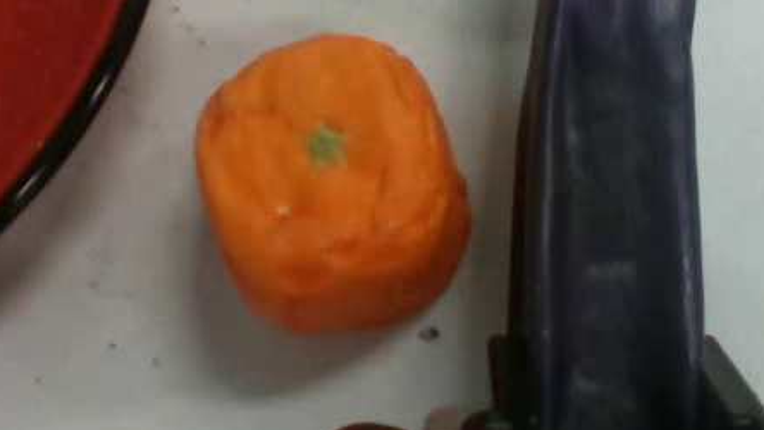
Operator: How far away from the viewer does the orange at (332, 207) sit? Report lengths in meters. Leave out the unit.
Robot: 0.20
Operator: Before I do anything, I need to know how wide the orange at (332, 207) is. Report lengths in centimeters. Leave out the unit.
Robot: 5
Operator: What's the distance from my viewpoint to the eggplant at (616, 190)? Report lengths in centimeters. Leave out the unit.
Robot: 18
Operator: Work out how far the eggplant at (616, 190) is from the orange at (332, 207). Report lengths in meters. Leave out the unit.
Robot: 0.05
